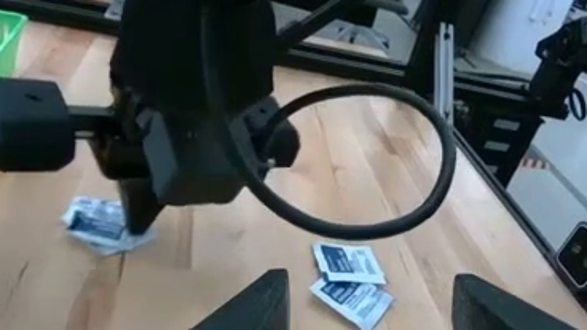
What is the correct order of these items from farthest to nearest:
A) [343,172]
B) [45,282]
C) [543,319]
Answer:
[343,172] > [45,282] > [543,319]

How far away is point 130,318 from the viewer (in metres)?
0.32

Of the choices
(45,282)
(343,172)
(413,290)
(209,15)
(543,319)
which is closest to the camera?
(543,319)

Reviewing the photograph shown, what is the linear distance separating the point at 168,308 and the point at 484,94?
69.7 cm

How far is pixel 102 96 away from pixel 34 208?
0.772ft

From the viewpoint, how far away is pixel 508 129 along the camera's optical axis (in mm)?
909

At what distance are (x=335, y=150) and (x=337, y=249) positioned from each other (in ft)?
0.58

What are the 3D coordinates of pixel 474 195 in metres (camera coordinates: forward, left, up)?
(0.558, -0.200, -0.034)

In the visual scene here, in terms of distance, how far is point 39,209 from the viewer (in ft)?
1.28

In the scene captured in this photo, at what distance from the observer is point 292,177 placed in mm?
513

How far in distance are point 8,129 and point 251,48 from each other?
0.418ft

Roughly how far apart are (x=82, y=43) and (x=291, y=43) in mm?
282

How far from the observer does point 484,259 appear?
0.46 m

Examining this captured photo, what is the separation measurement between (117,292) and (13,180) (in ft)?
0.47

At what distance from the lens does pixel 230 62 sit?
0.21m

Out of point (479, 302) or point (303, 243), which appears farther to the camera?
point (303, 243)

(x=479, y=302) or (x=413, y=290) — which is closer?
(x=479, y=302)

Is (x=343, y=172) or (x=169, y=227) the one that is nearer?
(x=169, y=227)

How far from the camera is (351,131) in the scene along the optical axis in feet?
2.07

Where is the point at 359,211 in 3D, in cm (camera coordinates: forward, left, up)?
(48.4, -6.3, -4.4)

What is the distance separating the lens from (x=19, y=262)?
34.3 centimetres

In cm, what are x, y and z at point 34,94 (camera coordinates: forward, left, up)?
(27.5, 13.1, 3.5)

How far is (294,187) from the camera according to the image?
1.635ft
